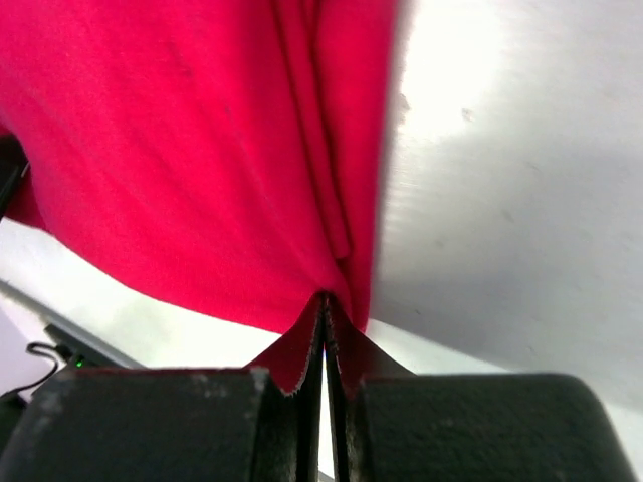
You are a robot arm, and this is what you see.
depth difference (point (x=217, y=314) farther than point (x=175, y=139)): 5.1 centimeters.
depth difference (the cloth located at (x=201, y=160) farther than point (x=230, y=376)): 9.4 centimeters.
